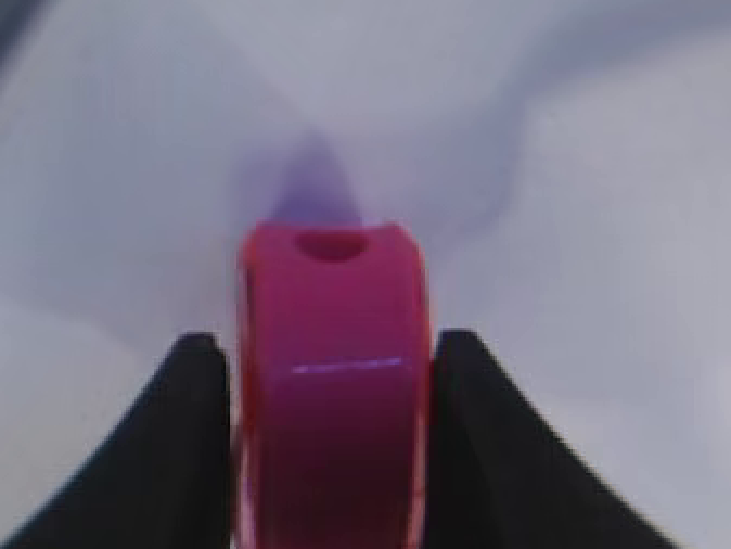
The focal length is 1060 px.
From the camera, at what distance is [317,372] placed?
10.6 centimetres

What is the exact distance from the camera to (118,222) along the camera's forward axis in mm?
131

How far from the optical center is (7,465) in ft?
0.48

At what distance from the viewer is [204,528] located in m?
0.10

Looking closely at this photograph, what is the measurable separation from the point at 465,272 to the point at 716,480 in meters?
0.05

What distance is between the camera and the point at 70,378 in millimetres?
141

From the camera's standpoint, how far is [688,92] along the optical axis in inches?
5.12

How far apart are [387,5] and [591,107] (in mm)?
29

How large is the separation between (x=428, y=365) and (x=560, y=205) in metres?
0.04

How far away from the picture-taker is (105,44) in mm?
119

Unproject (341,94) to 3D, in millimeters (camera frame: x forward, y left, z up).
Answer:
(126, 3, 21)

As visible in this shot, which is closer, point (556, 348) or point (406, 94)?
point (406, 94)

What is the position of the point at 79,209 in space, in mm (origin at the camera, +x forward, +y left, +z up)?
(129, 35, 8)

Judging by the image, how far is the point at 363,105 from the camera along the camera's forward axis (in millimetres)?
127

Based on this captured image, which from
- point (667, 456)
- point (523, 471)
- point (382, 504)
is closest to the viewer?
point (523, 471)

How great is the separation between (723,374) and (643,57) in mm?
49

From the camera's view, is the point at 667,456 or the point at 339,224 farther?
the point at 667,456
